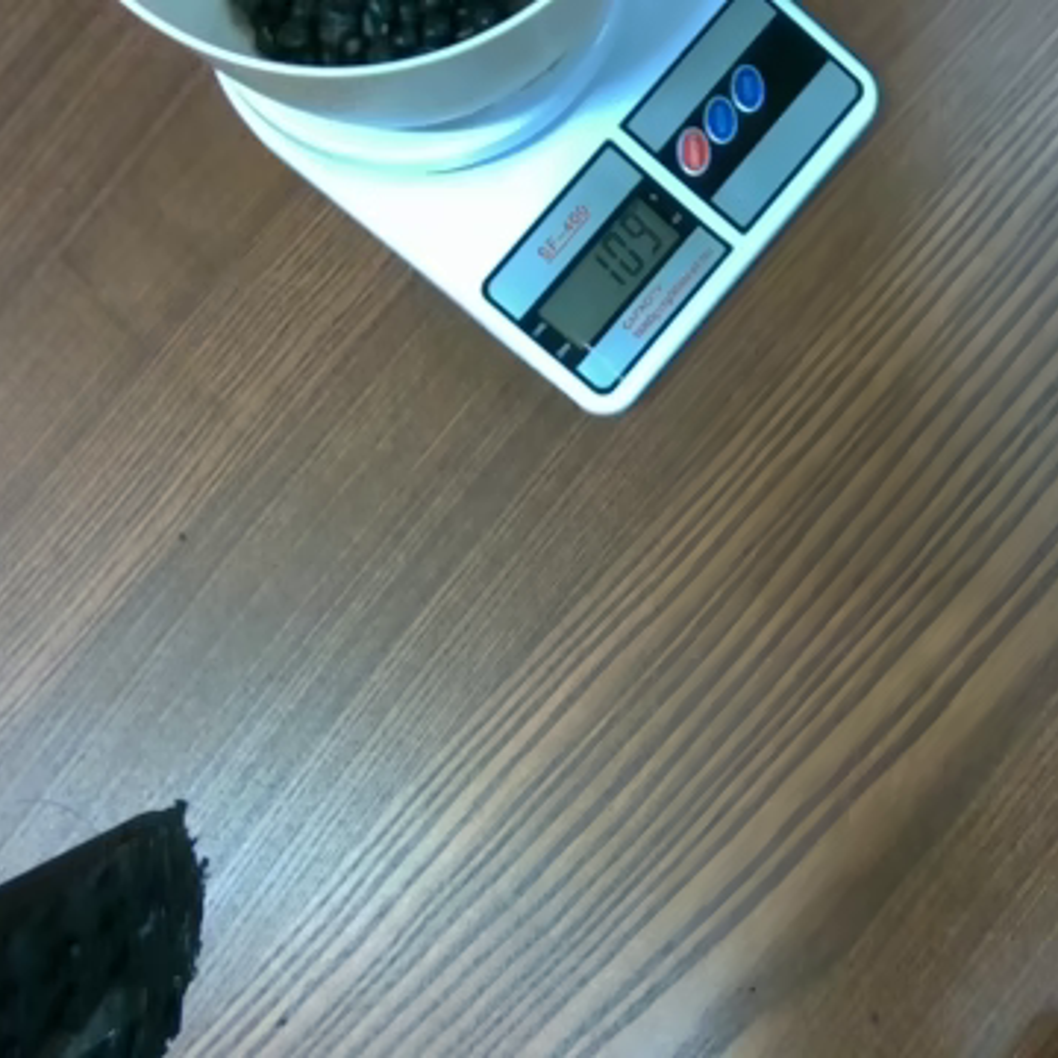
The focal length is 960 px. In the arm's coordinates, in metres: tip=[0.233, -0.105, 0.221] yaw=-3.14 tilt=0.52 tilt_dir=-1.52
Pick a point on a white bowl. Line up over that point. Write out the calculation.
White bowl: at (409, 92)
Going straight down, the gripper lands at: (678, 673)
Error right in the picture ≈ -0.073 m
Error up in the picture ≈ 0.160 m
Picture right, in the arm's axes = (cos(yaw), sin(yaw)) = (cos(-3.14), sin(-3.14)) = (-1.000, -0.002)
Picture up, in the arm's axes = (-sin(yaw), cos(yaw)) = (0.002, -1.000)
Move = error right * picture right + error up * picture up = -0.073 * (-1.000, -0.002) + 0.160 * (0.002, -1.000) = (0.073, -0.160) m
New position = tip + move = (0.233, -0.105) + (0.073, -0.160) = (0.306, -0.265) m
Distance to move = sqrt(0.073^2 + (-0.160)^2) = 0.176 m
Lined up to begin with (within 0.02 m)? 0.176 >= 0.02, so no
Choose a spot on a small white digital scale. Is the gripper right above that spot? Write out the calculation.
Small white digital scale: at (586, 207)
Going straight down, the gripper lands at: (678, 673)
Error right in the picture ≈ -0.032 m
Error up in the picture ≈ 0.155 m
Picture right, in the arm's axes = (cos(yaw), sin(yaw)) = (cos(-3.14), sin(-3.14)) = (-1.000, -0.002)
Picture up, in the arm's axes = (-sin(yaw), cos(yaw)) = (0.002, -1.000)
Move = error right * picture right + error up * picture up = -0.032 * (-1.000, -0.002) + 0.155 * (0.002, -1.000) = (0.032, -0.155) m
New position = tip + move = (0.233, -0.105) + (0.032, -0.155) = (0.265, -0.260) m
Distance to move = sqrt(0.032^2 + (-0.155)^2) = 0.158 m
Lined up (within 0.02 m)? 0.158 >= 0.02, so no
